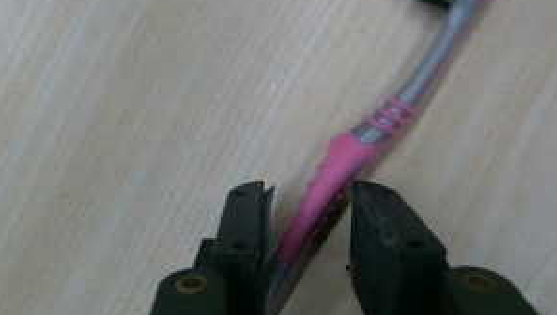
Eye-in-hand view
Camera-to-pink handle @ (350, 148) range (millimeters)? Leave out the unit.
111
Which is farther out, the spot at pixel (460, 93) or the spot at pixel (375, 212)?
spot at pixel (460, 93)
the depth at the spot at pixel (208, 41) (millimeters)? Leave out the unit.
127
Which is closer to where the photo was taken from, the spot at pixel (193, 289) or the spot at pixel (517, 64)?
spot at pixel (193, 289)
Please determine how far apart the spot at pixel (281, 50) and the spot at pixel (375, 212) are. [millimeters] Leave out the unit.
62
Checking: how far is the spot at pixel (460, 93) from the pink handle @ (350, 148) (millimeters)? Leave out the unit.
34
